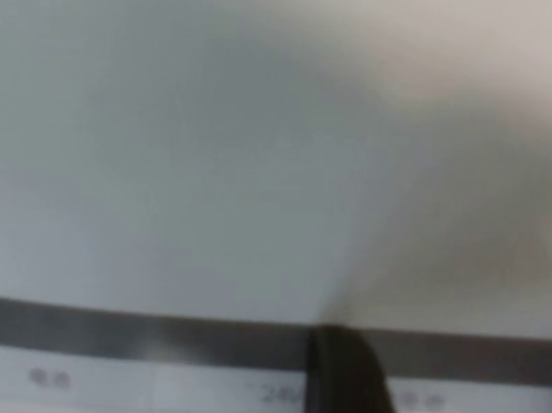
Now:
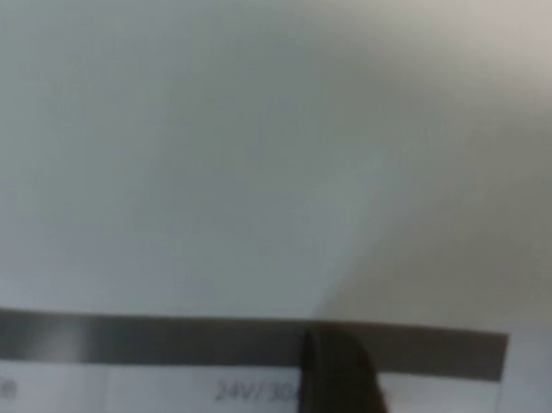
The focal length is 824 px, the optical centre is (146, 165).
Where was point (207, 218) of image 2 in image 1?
[11, 111]
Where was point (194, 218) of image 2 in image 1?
out of view
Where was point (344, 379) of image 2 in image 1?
on the gripper
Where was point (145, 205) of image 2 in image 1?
out of view
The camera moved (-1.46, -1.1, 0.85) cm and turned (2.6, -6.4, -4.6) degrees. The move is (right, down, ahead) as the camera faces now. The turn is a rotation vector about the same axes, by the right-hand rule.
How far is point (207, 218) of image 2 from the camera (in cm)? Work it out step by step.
Match in image 1: (11, 111)
Lens distortion: small
Corrected for the turn = (11, 111) rotated by (-2.6, 6.4, 4.6) degrees = (107, 142)
Shift in x = 107 - 207 = -100 px
Pixels from centre = 107 - 146 = -39 px
Depth = (focal length * move right - pixels from centre * move ahead) / shift = (824 * (-1.46) - (-39) * 0.85) / (-100) = (-1203.04 - (-33.15)) / (-100) = -1169.89 / (-100) = 11.7 cm
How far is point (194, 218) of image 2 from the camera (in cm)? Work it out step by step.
Match in image 1: out of view, so can't triangulate
Depth by eye ~ 11.7 cm
